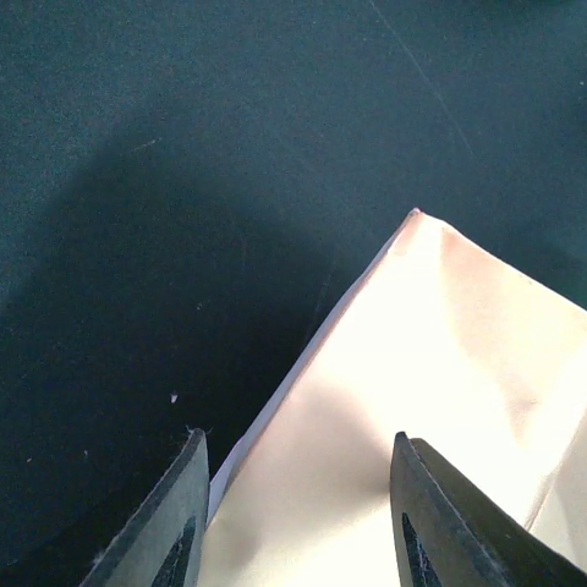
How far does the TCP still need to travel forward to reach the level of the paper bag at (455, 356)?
Estimated 19mm.
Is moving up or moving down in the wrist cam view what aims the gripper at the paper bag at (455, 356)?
The answer is up.
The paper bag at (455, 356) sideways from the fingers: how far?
Best guess: 34mm to the right.
